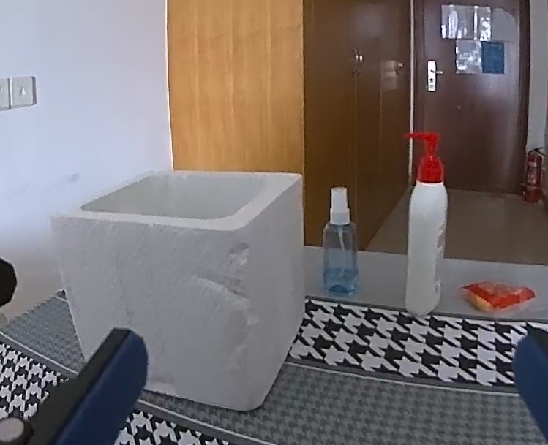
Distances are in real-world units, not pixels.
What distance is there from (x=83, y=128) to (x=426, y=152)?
124.0 centimetres

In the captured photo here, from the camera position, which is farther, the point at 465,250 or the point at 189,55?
the point at 465,250

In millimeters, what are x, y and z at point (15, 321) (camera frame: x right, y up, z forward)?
(-327, -124, 486)

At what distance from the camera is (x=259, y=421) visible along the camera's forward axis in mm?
333

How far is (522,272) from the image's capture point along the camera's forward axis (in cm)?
53.6

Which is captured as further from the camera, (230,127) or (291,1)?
(230,127)

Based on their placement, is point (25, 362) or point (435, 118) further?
point (435, 118)

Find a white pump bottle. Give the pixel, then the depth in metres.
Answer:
[424,248], 0.446 metres

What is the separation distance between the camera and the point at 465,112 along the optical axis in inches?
138.22

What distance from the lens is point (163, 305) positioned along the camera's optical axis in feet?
1.072

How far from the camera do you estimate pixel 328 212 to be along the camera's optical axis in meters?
1.882

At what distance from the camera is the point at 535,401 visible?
0.274 ft

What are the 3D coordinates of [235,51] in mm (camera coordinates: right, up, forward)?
(-153, 625, 1563)

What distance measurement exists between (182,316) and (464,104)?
3.746 meters

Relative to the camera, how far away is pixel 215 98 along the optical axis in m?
1.657

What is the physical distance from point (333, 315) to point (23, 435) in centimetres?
43.8

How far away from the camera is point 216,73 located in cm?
162.1

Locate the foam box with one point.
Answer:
(182, 285)

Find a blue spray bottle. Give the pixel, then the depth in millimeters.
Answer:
(339, 248), 519 millimeters

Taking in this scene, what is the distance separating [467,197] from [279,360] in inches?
136.03

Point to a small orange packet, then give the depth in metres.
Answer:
(497, 294), 0.453 metres
